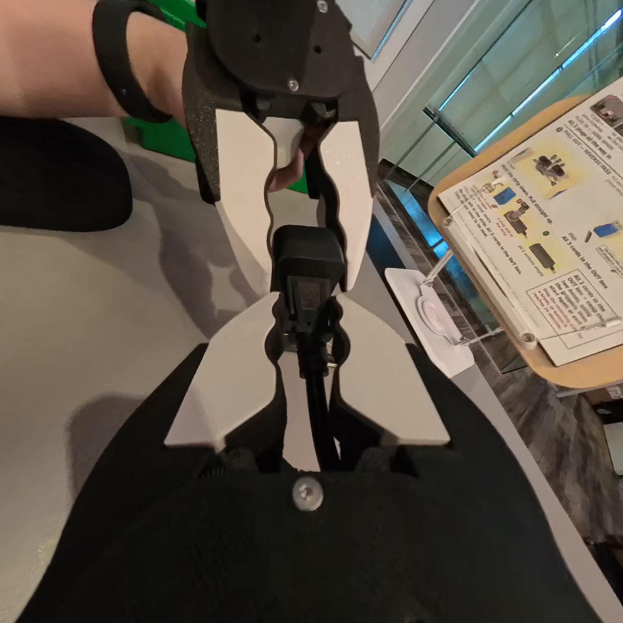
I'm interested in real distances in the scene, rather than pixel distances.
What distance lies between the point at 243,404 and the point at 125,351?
0.581 ft

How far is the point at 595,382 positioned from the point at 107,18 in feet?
1.80

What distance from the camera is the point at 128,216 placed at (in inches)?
10.01

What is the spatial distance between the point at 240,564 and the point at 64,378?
0.20 meters

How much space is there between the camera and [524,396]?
2.48m

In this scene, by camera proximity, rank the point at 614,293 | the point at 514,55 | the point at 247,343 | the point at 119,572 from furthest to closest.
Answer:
the point at 514,55
the point at 614,293
the point at 247,343
the point at 119,572

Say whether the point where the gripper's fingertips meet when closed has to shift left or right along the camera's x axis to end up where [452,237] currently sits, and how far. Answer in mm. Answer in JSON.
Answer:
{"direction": "right", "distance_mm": 210}

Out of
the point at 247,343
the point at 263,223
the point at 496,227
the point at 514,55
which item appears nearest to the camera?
the point at 247,343

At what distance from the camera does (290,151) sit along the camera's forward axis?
0.17 m

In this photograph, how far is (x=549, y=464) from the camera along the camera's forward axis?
2050 mm

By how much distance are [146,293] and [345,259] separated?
18.3 centimetres

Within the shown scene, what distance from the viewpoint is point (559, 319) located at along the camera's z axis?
12.76 inches

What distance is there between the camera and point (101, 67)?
0.17 metres

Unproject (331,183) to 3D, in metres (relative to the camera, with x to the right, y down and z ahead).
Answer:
(0.011, -0.070, 0.142)

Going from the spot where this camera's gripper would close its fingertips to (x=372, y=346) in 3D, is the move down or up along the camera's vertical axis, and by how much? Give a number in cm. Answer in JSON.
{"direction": "down", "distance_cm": 1.9}

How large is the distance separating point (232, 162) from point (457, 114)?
4.95 m

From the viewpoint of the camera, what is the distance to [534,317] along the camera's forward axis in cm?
33.5

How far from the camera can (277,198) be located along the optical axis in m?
0.42

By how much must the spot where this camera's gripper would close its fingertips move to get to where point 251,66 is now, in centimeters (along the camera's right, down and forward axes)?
(-2.6, -10.5, -2.6)

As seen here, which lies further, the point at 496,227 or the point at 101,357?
the point at 496,227

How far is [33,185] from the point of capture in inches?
8.05

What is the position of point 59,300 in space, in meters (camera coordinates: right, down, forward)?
(-0.185, -0.008, 0.192)

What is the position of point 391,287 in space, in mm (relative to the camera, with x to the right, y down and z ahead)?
(147, -44, 479)

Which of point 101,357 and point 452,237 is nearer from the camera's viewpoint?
point 101,357

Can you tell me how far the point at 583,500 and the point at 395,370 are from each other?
10.700 feet

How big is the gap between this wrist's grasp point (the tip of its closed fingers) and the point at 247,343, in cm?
5.8
